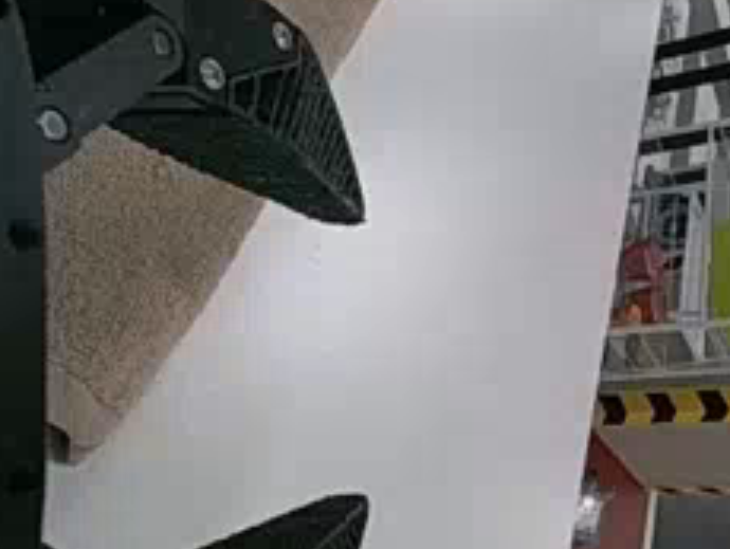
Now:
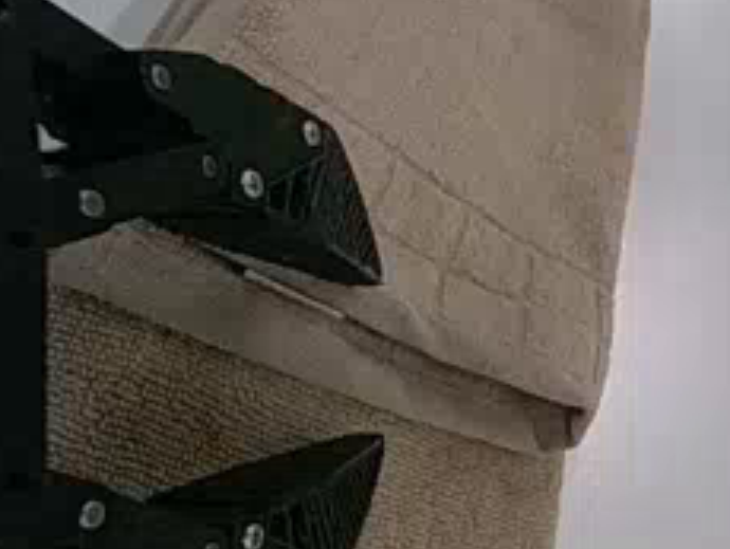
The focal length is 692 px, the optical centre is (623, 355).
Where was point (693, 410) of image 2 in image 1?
[426, 153]
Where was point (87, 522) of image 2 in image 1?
on the gripper
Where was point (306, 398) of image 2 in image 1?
out of view
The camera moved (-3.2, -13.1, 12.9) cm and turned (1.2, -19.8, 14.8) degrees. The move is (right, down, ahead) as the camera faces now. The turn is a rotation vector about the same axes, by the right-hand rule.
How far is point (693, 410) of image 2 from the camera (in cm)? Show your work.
In image 1: (426, 153)
Lens distortion: small
With the camera's turn undone = (426, 153) rotated by (-1.2, 19.8, -14.8) degrees = (628, 202)
Shift in y = 202 - 410 = -208 px
Pixels from centre = 202 - 355 = -153 px
Depth = (focal length · move down - pixels from centre · move ahead) / shift = (692 · (-13.1) - (-153) · 12.9) / (-208) = (-9065.2 - (-1973.7)) / (-208) = -7091.5 / (-208) = 34.1 cm
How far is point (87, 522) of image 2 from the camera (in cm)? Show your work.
In image 1: it moves with the camera, so can't triangulate
Depth by eye ≈ 10.6 cm
